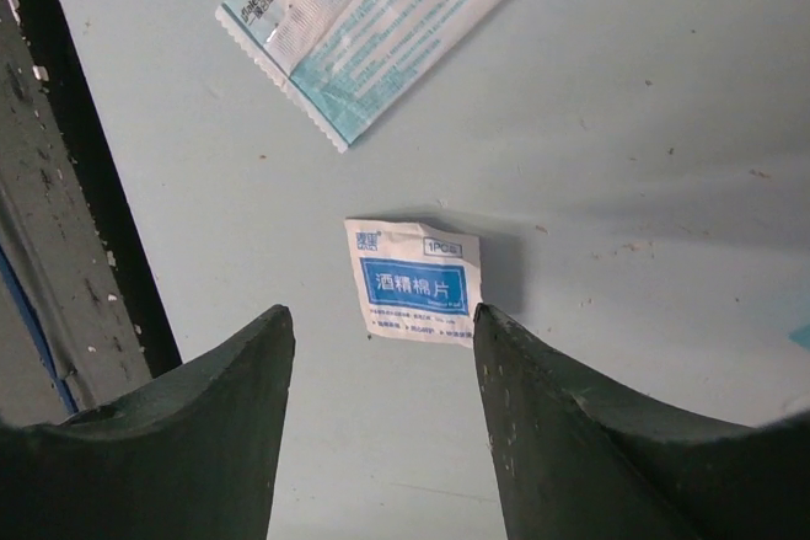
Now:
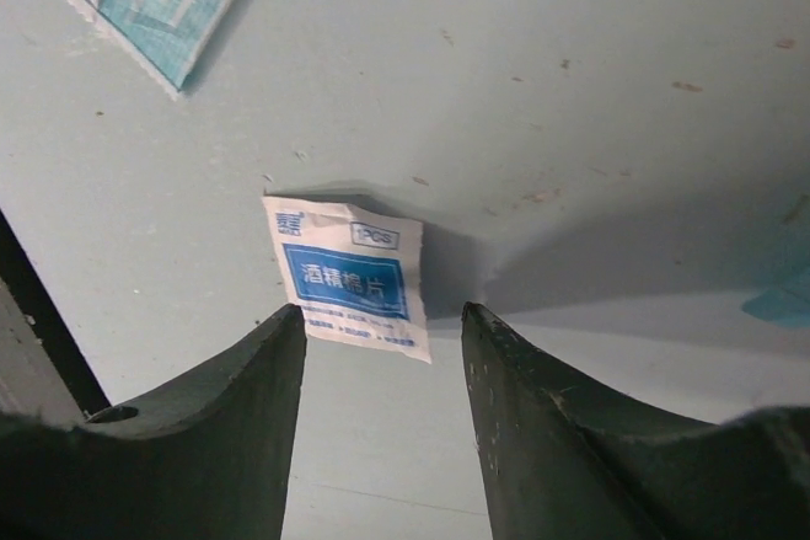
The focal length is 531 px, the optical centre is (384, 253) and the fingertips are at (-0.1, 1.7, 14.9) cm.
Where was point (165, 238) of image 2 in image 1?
[285, 258]
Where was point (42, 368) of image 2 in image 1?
[136, 374]
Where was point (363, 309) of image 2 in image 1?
[429, 309]
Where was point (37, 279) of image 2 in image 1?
[156, 293]
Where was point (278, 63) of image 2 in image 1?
[440, 131]
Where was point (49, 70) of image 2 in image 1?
[225, 119]
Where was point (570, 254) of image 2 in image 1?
[649, 287]
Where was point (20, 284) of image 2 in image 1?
[137, 297]
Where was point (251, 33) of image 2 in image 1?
[423, 108]
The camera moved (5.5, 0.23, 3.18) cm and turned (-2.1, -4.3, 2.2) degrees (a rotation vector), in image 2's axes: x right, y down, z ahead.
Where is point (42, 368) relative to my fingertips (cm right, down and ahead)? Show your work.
Match in image 1: (136, 374)
Lens distortion: small
With the camera's turn undone = (136, 374) rotated by (2.1, 4.3, -2.2) degrees = (189, 359)
Parallax in x = 189 - 42 = 147 px
Pixels from centre = 189 - 384 = -195 px
Depth = (focal length · move right - pixels from centre · move ahead) / parallax = (531 · 5.5 - (-195) · 3.18) / 147 = (2920.5 - (-620.1)) / 147 = 3540.6 / 147 = 24.1 cm
Right of the camera ≈ -15.7 cm
Down from the camera ≈ 5.3 cm
Offset = (right, down, depth) - fingertips = (-15.7, 5.3, 24.1) - (-0.1, 1.7, 14.9) = (-15.6, 3.6, 9.2) cm
Between the fingers? no
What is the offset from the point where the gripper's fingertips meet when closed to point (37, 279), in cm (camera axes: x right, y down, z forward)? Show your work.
Match in image 1: (156, 293)
Lens distortion: small
With the camera's turn undone = (156, 293) rotated by (2.1, 4.3, -2.2) degrees = (204, 280)
Parallax in x = 204 - 37 = 167 px
Pixels from centre = 204 - 384 = -180 px
Depth = (focal length · move right - pixels from centre · move ahead) / parallax = (531 · 5.5 - (-180) · 3.18) / 167 = (2920.5 - (-572.4)) / 167 = 3492.9 / 167 = 20.9 cm
Right of the camera ≈ -13.8 cm
Down from the camera ≈ 1.1 cm
Offset = (right, down, depth) - fingertips = (-13.8, 1.1, 20.9) - (-0.1, 1.7, 14.9) = (-13.7, -0.6, 6.0) cm
Between the fingers? no
